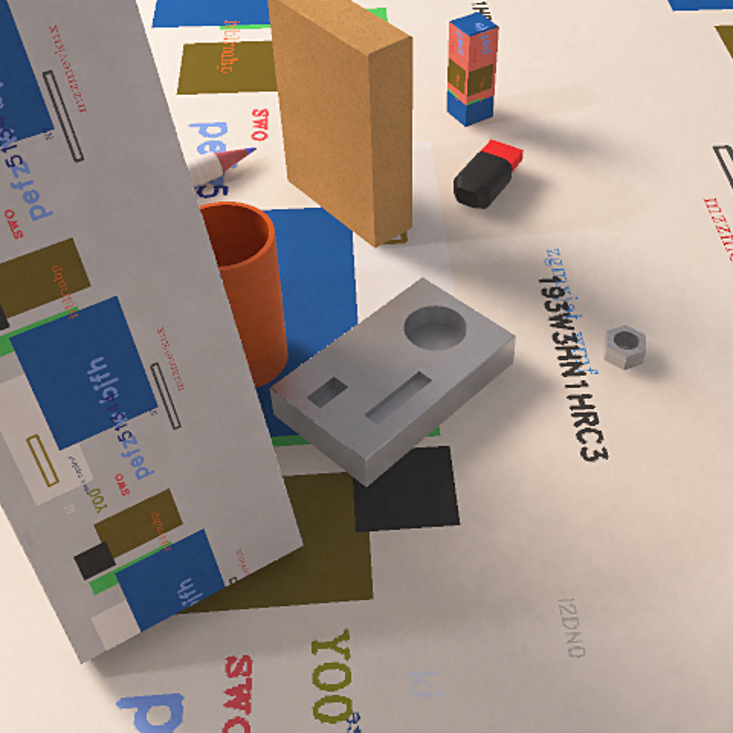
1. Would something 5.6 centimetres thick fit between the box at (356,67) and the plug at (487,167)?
nope
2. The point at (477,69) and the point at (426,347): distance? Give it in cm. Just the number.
20.9
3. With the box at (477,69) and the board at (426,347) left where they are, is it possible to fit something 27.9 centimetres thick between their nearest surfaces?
nope
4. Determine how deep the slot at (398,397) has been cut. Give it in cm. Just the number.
0.4
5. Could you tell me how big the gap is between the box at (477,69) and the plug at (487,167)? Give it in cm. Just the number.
3.6
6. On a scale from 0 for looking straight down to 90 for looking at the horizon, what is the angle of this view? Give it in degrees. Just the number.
43
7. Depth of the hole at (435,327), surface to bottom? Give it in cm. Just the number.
1.2
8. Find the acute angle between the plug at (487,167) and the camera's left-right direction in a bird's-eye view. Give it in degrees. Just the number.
58
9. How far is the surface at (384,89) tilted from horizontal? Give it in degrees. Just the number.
90
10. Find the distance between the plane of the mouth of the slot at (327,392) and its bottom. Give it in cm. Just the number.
0.7
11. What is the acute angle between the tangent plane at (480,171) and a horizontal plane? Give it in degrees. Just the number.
0
